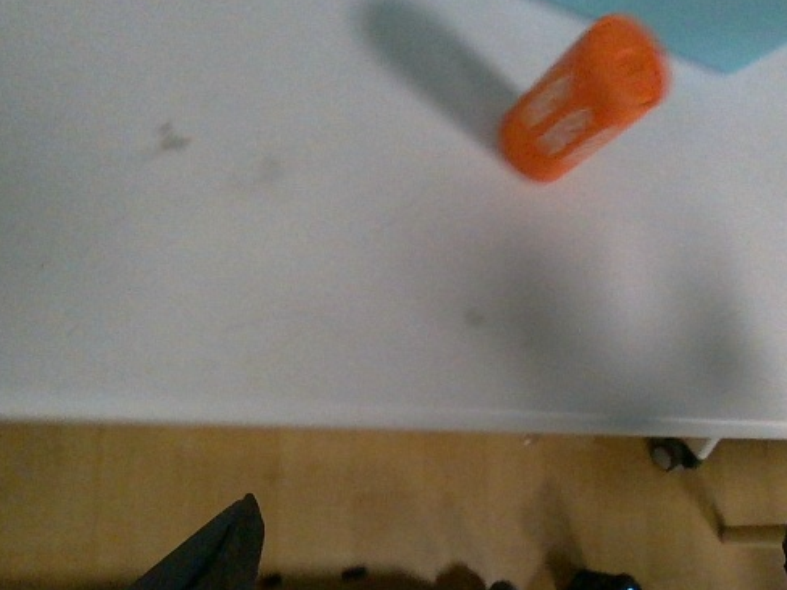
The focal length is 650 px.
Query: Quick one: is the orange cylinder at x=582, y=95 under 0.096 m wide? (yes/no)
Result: yes
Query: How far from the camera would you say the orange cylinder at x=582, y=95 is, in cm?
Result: 27.7 cm
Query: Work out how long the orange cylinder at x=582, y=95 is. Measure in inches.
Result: 3.5 in
